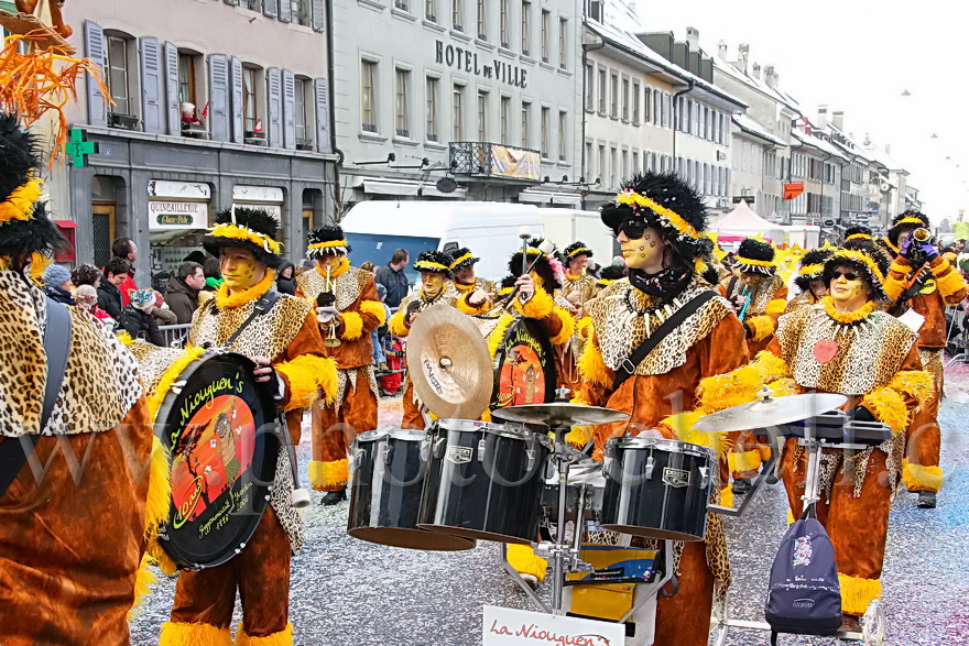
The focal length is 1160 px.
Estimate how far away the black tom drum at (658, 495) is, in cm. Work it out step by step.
Edge pixels: (604, 488), (711, 488)
Physical size: about 30.6 cm
Apparent size = 711 - 604 = 107 px
Depth = focal length * physical size / apparent size = 1160 * 30.6 / 107 = 331.7 cm
